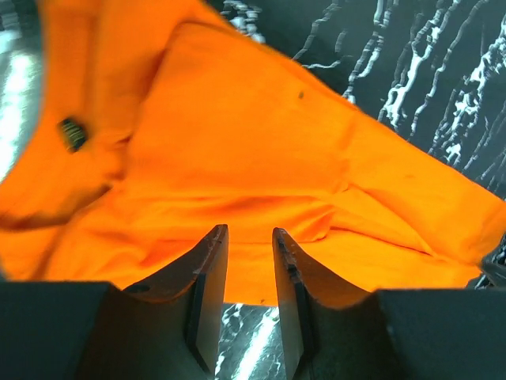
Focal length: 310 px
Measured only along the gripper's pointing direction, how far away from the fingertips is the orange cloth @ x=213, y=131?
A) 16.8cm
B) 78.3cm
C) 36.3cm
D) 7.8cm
D

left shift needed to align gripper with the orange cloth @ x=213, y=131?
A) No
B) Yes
B

